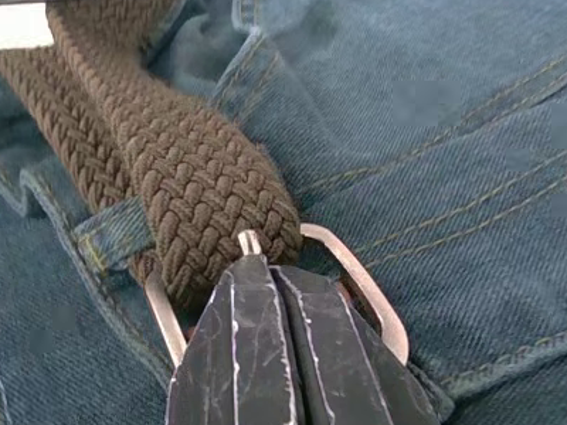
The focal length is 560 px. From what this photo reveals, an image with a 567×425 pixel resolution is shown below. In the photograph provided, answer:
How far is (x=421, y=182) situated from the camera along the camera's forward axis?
149 millimetres

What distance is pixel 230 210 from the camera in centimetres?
10.9

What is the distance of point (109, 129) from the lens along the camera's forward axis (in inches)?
5.32

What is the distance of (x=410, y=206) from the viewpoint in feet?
0.467

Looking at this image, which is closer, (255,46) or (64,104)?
(64,104)

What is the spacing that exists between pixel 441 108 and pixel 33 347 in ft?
0.439

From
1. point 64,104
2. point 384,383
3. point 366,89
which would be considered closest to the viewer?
point 384,383

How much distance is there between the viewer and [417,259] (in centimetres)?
13.0

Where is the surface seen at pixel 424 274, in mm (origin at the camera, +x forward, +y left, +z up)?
(127, -31, -14)

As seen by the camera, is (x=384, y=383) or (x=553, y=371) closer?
(x=384, y=383)

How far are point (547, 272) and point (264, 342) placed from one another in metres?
0.084

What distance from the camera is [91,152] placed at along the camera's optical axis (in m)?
0.134

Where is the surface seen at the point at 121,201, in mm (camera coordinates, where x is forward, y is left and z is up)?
(122, 36, 2)

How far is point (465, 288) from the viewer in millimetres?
124

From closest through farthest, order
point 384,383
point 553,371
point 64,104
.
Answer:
1. point 384,383
2. point 553,371
3. point 64,104

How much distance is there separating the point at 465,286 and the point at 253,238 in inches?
2.00

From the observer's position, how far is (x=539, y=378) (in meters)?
0.110

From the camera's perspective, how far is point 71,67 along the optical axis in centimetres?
14.9

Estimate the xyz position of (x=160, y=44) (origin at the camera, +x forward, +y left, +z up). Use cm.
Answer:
(21.2, 4.7, 6.5)

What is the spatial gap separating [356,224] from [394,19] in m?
0.108

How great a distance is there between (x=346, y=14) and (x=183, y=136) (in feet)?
0.392

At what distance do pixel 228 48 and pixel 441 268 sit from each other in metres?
0.125

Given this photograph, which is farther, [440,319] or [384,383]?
[440,319]
